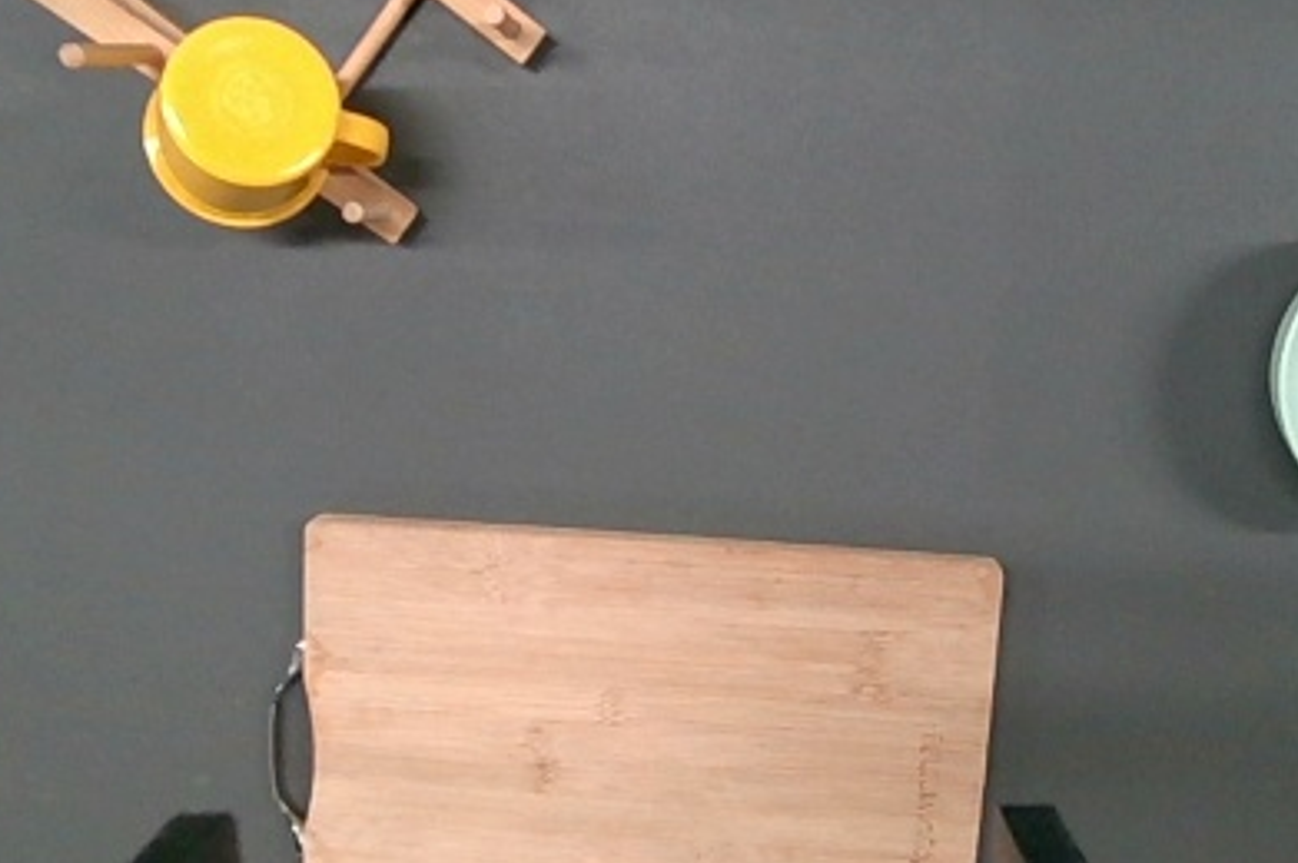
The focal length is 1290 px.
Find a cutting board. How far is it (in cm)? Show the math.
Location: (639, 771)
Edge pixels: (317, 745), (979, 794)
Span in pixels = √((979 - 317)² + (794 - 745)²) = 664 px
Physical span ≈ 32.1 cm
Distance = focal length × physical span / span in pixels = 1290 × 32.1 / 664 = 62.4 cm
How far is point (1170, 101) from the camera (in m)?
0.576
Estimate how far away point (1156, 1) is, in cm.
56.9
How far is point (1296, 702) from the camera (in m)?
0.614
